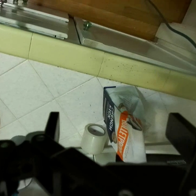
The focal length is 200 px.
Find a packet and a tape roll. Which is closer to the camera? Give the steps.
Packet: pixel (125, 128), depth ≈ 36.9 cm
Tape roll: pixel (93, 139), depth ≈ 47.3 cm
Compare the depths: 36.9 < 47.3
Closer to the camera: packet
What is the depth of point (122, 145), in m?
0.382
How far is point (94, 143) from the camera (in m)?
0.479
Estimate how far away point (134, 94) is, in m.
0.412
